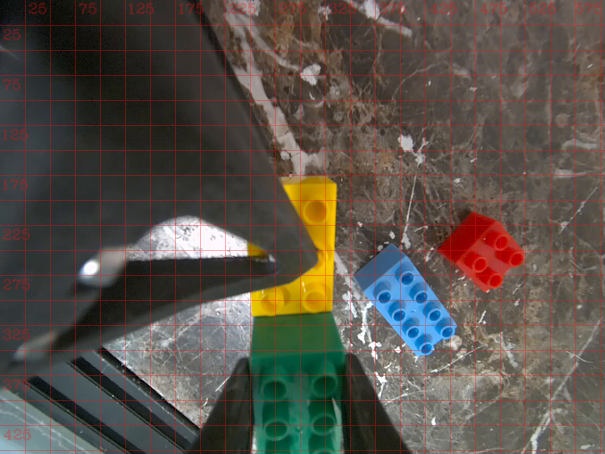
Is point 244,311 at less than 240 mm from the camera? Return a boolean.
True

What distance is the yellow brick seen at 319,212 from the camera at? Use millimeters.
86 mm

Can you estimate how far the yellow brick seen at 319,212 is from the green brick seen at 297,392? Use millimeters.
57 mm

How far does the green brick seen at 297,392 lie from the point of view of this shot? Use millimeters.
85 mm

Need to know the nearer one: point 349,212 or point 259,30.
Point 259,30

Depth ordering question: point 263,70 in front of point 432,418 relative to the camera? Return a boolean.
True

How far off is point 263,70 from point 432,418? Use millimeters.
273 mm

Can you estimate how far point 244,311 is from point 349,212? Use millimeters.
89 mm

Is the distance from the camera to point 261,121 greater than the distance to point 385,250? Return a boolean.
False

